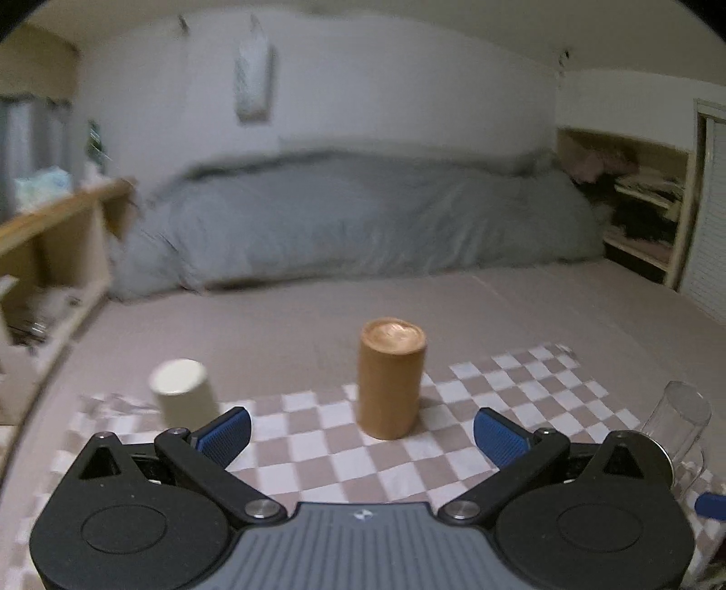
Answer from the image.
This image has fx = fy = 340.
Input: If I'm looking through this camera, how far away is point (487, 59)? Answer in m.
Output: 1.102 metres
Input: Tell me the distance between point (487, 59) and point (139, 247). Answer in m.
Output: 1.593 metres
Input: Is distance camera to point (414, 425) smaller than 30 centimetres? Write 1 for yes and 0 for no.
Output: 0
